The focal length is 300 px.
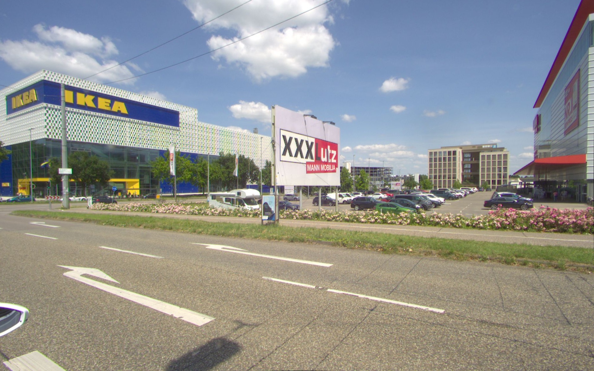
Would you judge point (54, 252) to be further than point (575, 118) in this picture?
No

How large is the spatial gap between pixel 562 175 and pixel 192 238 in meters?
70.9

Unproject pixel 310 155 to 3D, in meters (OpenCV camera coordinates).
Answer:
(0.81, -2.20, 19.43)

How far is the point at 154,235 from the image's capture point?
1083 centimetres

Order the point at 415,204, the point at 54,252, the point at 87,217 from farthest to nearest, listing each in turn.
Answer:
the point at 415,204 → the point at 87,217 → the point at 54,252

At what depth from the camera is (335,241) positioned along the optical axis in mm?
8587

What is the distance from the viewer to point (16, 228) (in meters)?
13.3

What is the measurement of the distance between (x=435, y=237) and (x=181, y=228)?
9362mm

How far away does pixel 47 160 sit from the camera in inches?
2655

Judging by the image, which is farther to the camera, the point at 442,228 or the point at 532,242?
the point at 442,228

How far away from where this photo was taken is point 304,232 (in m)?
9.70

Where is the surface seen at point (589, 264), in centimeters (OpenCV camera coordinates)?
(562, 136, 584)

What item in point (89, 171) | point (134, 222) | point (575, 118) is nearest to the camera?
point (134, 222)

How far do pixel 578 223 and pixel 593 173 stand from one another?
4322cm

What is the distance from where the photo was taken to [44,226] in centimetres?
1419

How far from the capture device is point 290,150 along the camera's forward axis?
17671 mm

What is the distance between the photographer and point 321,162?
816 inches

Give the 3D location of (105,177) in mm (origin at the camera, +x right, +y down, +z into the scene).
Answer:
(-46051, -3113, 72846)

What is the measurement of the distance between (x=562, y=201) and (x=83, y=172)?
305 ft

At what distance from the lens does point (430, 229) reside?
1094cm

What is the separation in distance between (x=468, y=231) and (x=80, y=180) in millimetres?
83710

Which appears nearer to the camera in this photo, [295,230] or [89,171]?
[295,230]

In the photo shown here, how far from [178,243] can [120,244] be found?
1691 millimetres
